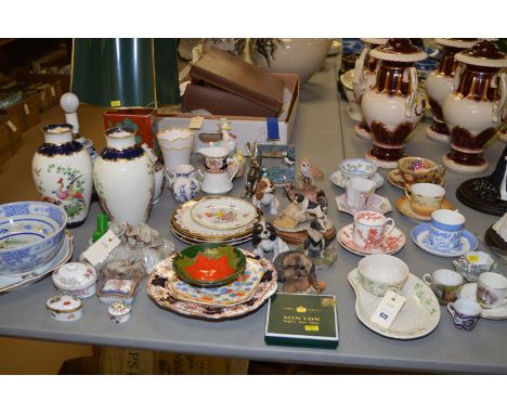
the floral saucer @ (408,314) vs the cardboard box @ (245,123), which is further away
The cardboard box
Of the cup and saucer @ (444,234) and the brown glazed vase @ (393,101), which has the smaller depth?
The cup and saucer
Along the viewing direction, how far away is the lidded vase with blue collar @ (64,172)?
181.4 centimetres
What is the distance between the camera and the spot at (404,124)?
214.5 centimetres
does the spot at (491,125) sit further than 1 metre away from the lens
Yep
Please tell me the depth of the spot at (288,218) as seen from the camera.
184.7 centimetres
